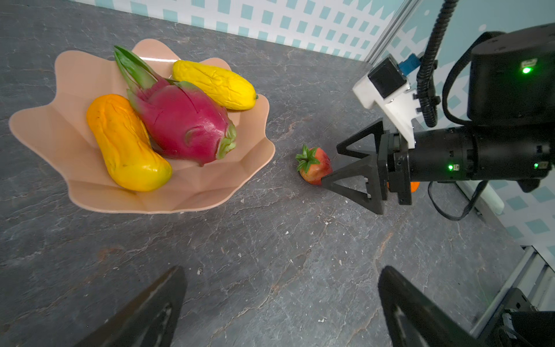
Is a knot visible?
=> No
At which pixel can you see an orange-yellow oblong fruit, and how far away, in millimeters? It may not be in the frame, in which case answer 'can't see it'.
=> (125, 144), 191 millimetres
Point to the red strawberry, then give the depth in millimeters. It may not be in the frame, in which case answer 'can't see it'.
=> (314, 166), 301 millimetres
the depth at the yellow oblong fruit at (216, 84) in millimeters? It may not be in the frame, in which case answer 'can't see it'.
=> 267 millimetres
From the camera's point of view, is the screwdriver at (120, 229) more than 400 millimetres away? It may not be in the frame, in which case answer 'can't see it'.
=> can't see it
